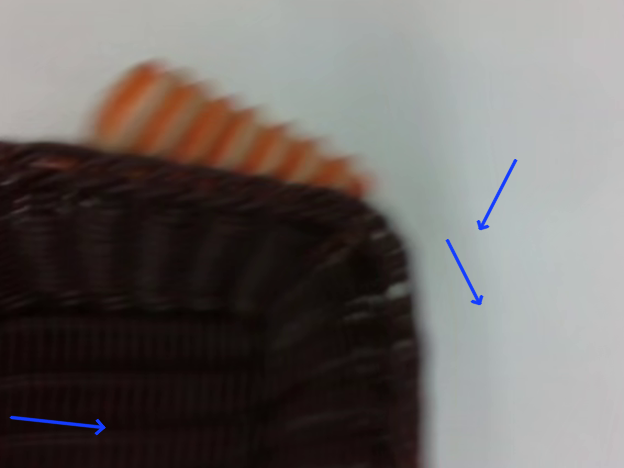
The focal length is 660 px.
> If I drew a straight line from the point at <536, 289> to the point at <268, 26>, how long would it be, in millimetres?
209 mm.
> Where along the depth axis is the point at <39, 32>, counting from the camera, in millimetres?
346 mm.
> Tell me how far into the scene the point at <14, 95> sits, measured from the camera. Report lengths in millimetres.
334 mm.
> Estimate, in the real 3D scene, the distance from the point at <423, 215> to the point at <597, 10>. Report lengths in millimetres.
188 mm.
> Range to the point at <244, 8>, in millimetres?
371 mm.
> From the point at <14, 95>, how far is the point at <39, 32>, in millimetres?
37 mm.
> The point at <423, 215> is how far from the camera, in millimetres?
373 mm.
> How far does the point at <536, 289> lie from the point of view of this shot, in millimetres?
374 mm.
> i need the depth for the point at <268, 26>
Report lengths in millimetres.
371 mm.
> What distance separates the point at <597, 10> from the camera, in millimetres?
430 mm.
